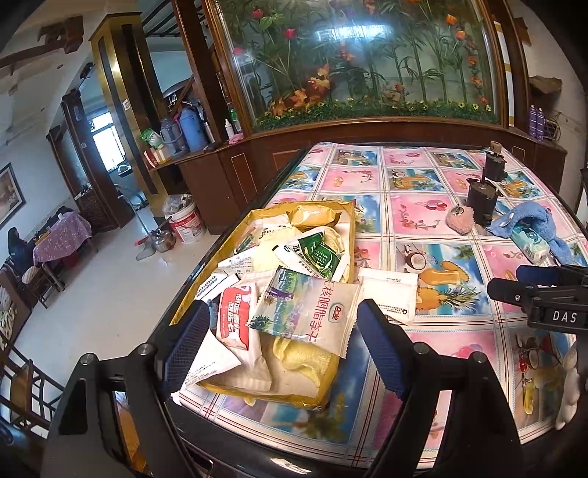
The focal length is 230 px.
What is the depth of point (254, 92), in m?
1.32
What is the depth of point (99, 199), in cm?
274.6
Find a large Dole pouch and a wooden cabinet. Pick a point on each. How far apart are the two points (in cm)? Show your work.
Large Dole pouch: pixel (312, 309), depth ≈ 18.3 cm
Wooden cabinet: pixel (368, 129), depth ≈ 118.7 cm
Difference across the image ≈ 88.4 cm
Depth difference = 118.7 − 18.3 = 100.4 cm
Distance = √(difference across the image² + depth difference²) = √(88.4² + 100.4²) = 133.8 cm
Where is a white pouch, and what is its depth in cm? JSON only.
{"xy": [390, 298], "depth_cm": 22.7}
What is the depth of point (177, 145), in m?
1.57
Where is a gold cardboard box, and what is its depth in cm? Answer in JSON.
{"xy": [350, 245], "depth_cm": 25.9}
